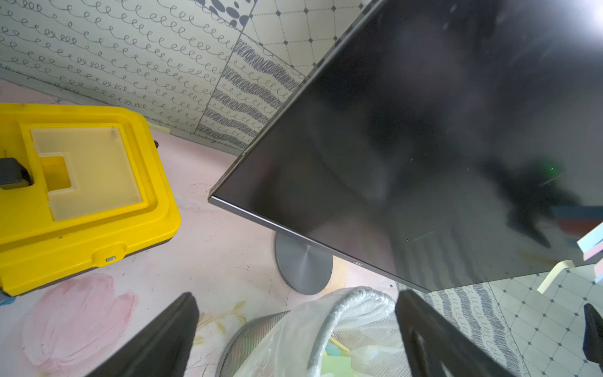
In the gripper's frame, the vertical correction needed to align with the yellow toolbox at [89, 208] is 1 in down.
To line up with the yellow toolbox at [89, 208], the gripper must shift left.
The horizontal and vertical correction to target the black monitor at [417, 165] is 5 in to the right and 0 in up.
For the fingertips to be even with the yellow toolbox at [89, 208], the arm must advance 4 in.
